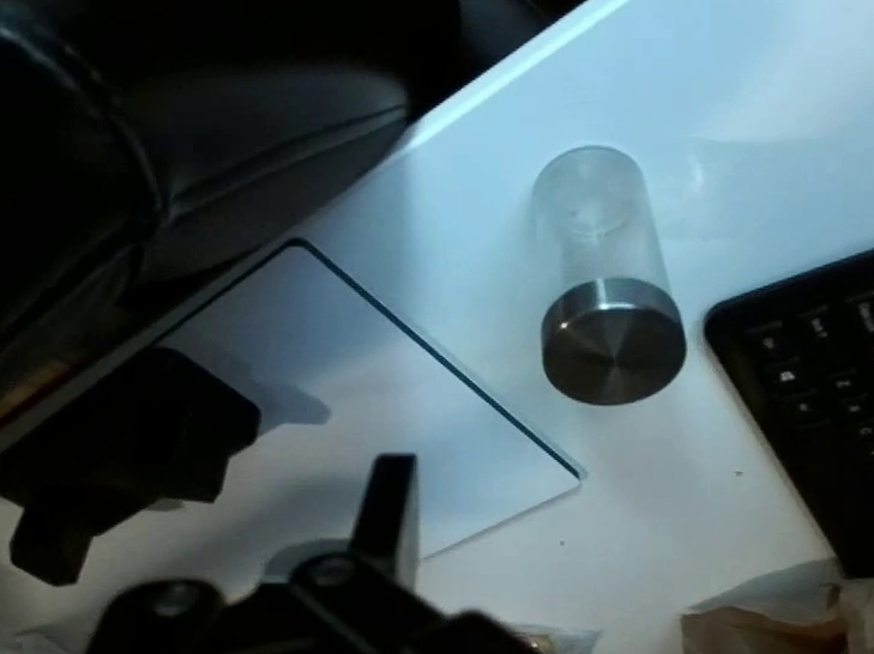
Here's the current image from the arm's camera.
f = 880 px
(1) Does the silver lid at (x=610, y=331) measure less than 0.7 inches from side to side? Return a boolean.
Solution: false
